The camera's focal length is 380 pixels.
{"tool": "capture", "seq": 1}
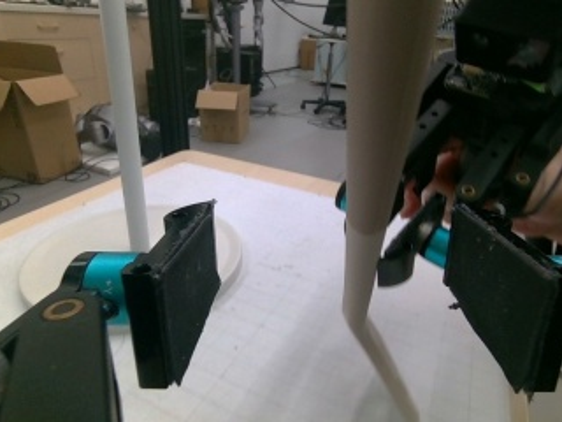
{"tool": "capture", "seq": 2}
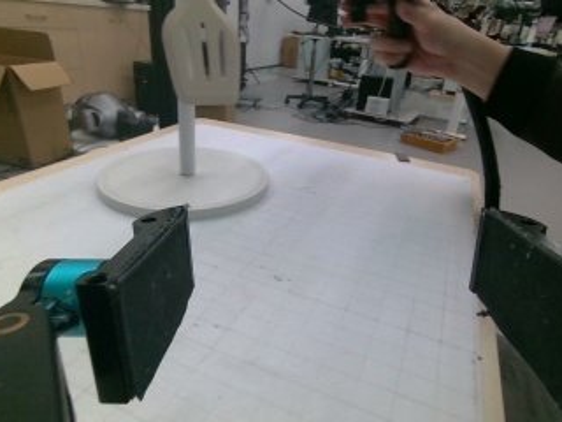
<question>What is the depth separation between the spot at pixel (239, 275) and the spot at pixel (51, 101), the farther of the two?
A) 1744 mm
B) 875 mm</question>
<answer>A) 1744 mm</answer>
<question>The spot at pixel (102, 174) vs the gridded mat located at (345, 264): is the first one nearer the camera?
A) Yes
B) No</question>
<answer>B) No</answer>
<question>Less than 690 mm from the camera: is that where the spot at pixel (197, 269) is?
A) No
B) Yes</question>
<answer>B) Yes</answer>
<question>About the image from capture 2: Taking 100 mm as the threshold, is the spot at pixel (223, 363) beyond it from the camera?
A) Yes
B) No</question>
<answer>A) Yes</answer>
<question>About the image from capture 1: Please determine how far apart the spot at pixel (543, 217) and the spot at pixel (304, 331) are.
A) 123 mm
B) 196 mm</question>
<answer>B) 196 mm</answer>
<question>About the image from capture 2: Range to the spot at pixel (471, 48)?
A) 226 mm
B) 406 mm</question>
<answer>B) 406 mm</answer>
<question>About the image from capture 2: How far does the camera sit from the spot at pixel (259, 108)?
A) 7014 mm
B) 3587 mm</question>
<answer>B) 3587 mm</answer>
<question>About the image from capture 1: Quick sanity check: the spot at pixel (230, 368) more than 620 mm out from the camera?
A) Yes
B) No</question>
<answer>B) No</answer>
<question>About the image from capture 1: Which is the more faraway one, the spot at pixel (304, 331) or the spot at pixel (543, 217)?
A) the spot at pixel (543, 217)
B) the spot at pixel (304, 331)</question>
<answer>B) the spot at pixel (304, 331)</answer>
